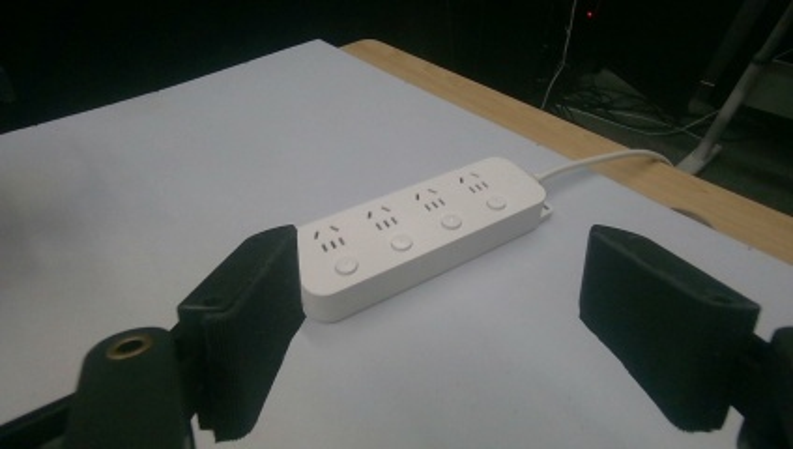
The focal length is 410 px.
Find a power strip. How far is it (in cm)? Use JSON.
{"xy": [384, 246], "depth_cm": 27.8}
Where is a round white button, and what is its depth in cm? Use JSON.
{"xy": [345, 264], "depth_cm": 26.6}
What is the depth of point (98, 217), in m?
0.344
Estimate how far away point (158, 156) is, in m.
0.408
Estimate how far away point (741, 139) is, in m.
1.652
